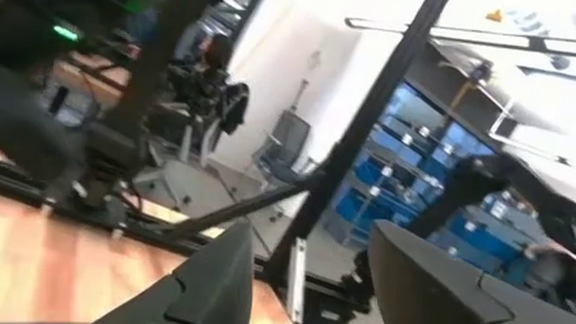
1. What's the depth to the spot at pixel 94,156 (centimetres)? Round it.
61
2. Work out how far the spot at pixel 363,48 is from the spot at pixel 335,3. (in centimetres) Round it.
60
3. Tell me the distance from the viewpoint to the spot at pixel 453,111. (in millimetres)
5063
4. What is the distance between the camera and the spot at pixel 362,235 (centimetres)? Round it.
490
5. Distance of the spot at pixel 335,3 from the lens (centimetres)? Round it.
471
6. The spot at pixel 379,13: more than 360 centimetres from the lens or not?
yes
